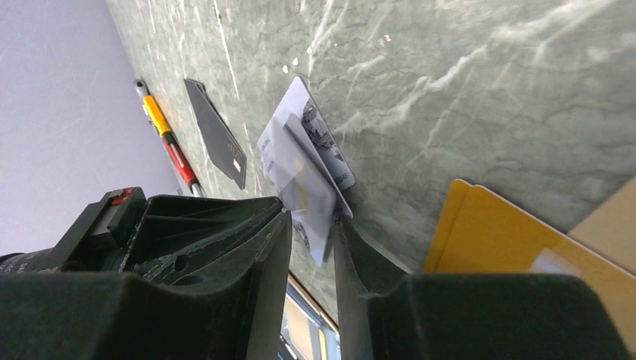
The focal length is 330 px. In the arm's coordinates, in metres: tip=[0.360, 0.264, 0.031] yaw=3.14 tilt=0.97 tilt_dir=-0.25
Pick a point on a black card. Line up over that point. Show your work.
Black card: pixel (228, 157)
Where the gripper would land: (337, 206)
Offset right in the image ≈ -0.150 m
Offset up in the image ≈ -0.052 m (measured in the arm's xy plane; from this camera angle, the point appears above the landing spot)
Image right, in the arm's axes = (cos(yaw), sin(yaw)) = (cos(3.14), sin(3.14)) = (-1.000, 0.002)
Image up, in the arm's axes = (-sin(yaw), cos(yaw)) = (-0.002, -1.000)
Move = offset right × image right + offset up × image up = -0.150 × (-1.000, 0.002) + (-0.052) × (-0.002, -1.000) = (0.150, 0.052) m
New position = tip + move = (0.360, 0.264) + (0.150, 0.052) = (0.510, 0.316) m
Length of the move = √(0.150² + 0.052²) = 0.159 m
Lined up already (within 0.02 m)? 0.159 ≥ 0.02, so no
